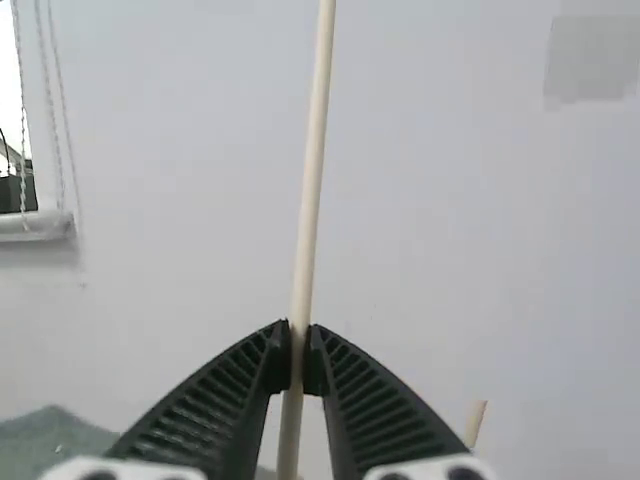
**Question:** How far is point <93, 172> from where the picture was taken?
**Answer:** 21 in

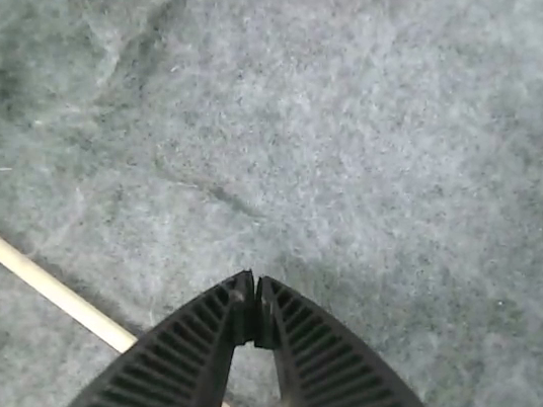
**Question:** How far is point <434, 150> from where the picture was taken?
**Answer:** 6 in

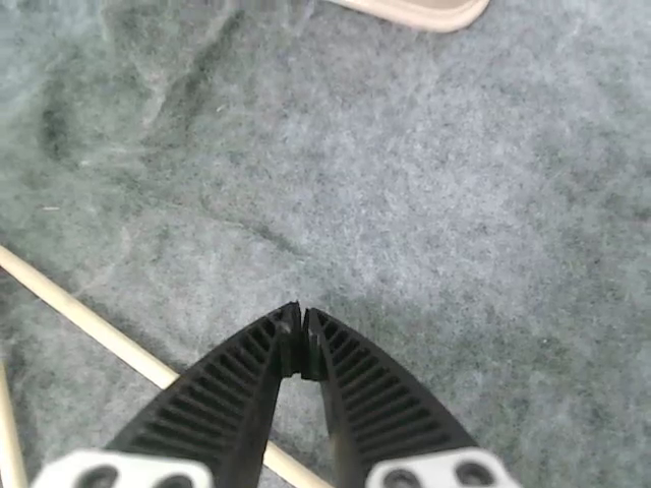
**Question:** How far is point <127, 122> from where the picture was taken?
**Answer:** 6 in

